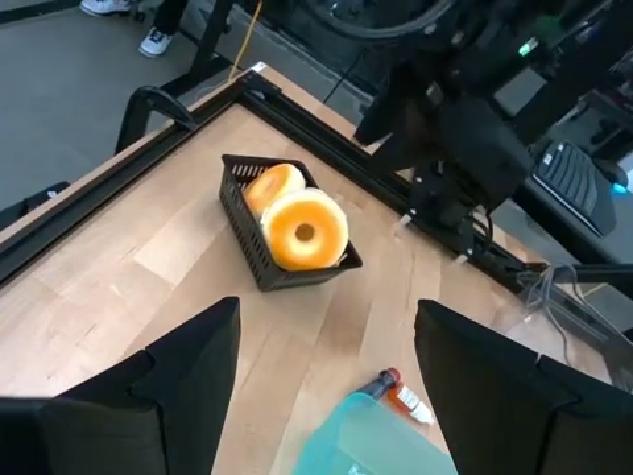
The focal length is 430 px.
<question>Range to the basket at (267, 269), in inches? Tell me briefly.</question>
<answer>The basket at (267, 269) appears at a camera distance of 16.1 inches.</answer>
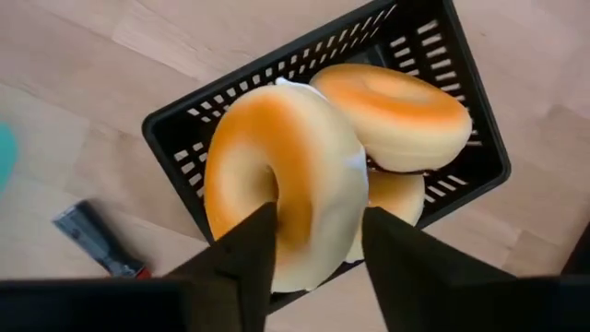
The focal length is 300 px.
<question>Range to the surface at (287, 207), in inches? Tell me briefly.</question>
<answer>The surface at (287, 207) appears at a camera distance of 3.9 inches.</answer>
